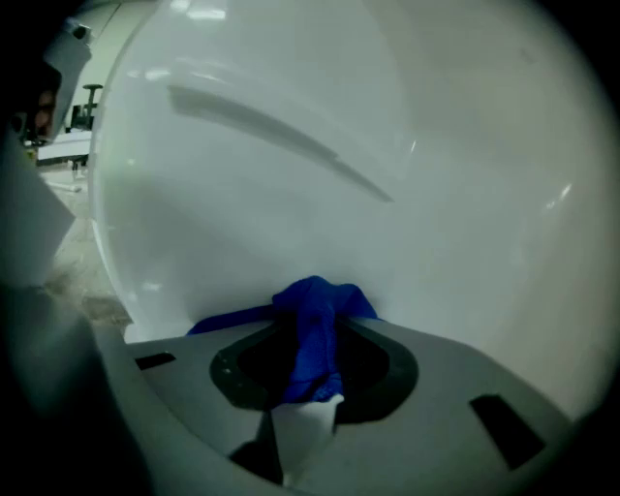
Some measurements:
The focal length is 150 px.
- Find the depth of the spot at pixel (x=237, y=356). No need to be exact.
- About 5 cm
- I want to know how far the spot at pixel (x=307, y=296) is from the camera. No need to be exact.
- About 10 cm
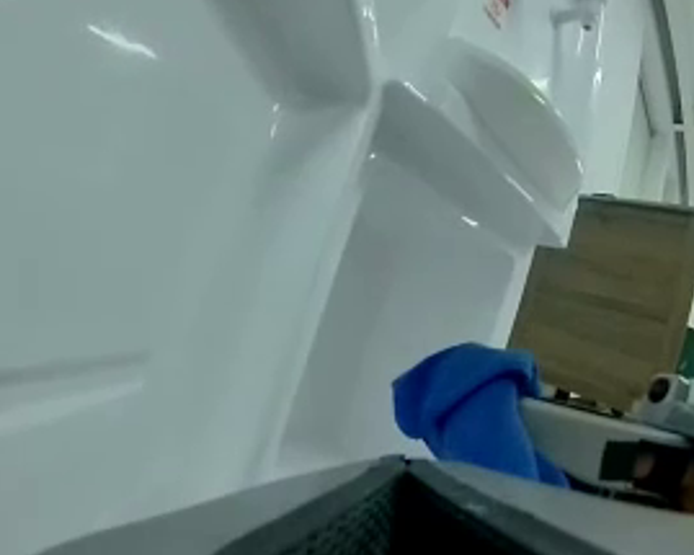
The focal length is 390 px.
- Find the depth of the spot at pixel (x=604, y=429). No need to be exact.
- About 16 cm
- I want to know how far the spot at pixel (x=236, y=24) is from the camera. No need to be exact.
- About 13 cm
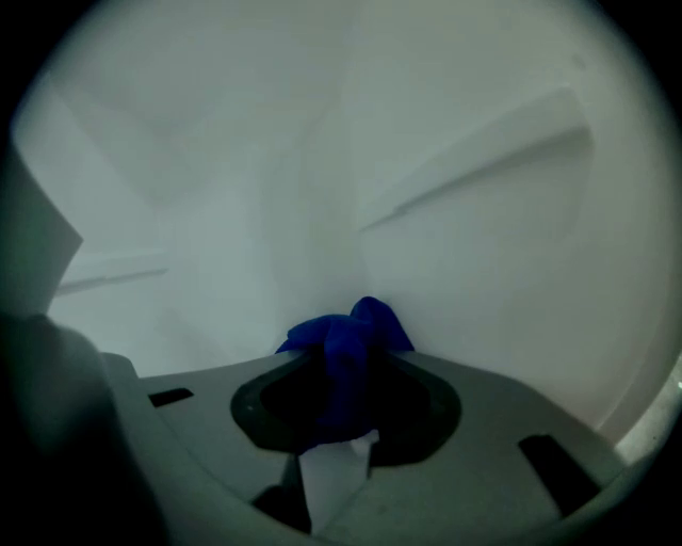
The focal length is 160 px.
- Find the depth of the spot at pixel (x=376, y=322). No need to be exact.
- About 11 cm
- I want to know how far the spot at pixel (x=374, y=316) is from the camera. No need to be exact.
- About 11 cm
